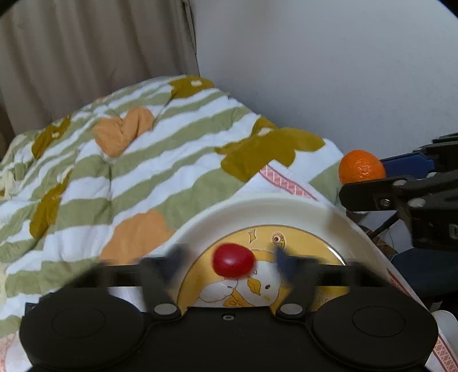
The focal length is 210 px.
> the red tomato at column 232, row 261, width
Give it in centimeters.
About 3.4 centimeters across.
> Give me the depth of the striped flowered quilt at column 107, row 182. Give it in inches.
It's about 19.5 inches away.
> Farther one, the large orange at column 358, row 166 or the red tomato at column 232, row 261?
The red tomato is further.
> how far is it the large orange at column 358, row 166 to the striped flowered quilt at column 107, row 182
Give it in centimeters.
Somewhere around 55.2 centimeters.
